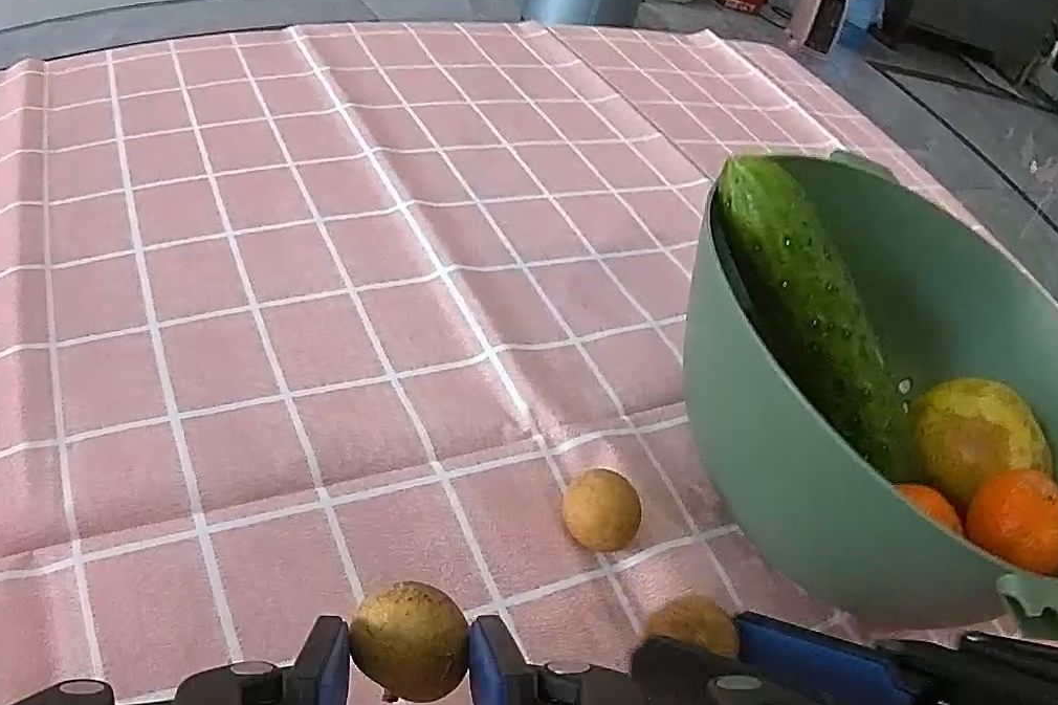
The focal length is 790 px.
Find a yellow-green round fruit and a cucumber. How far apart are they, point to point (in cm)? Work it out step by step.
Yellow-green round fruit: pixel (404, 632), depth ≈ 14.6 cm
Cucumber: pixel (807, 306), depth ≈ 23.1 cm
Difference in the image plane ≈ 15.3 cm
Depth difference = 23.1 - 14.6 = 8.5 cm
Distance = √(difference in the image plane² + depth difference²) = √(15.3² + 8.5²) = 17.5 cm
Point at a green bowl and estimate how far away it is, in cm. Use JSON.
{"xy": [951, 310], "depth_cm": 28.9}
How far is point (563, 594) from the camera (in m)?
0.234
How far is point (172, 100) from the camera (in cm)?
37.8
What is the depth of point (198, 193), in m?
0.329
